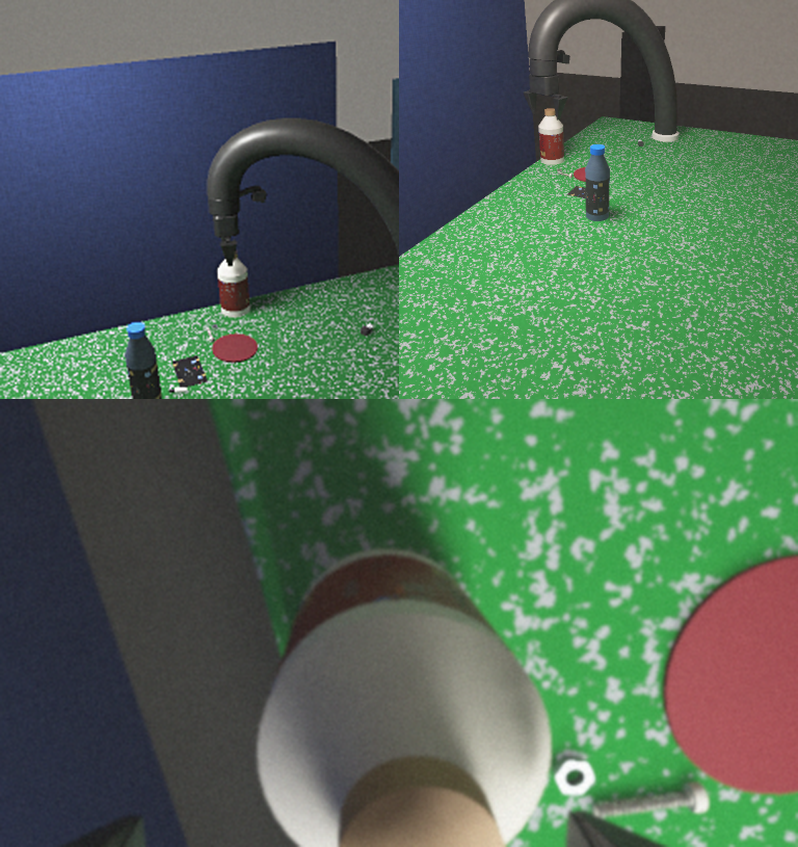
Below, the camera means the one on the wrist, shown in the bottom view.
Who's closer to the camera, the coaster at 790,674 or the bottle at 401,731?
Answer:
bottle
What depth would a depth sensor at the camera report for the nut at 578,781 (centimetres)? Digits only.
Answer:
28.9
Looking at this photo, what's the depth of the bolt at 658,800 (centimetres)? Digits only.
Answer:
28.8
How far does the spot at 568,402 sit from the bolt at 658,800 (centimetres)? Digits only.
Answer:
15.6
Looking at this photo, is the spot at 568,402 or the spot at 206,833 farther from where the picture was taken?
Answer:
spot at 206,833
Quick one: depth of the spot at 315,464 (centimetres)? Digits only.
Answer:
25.7
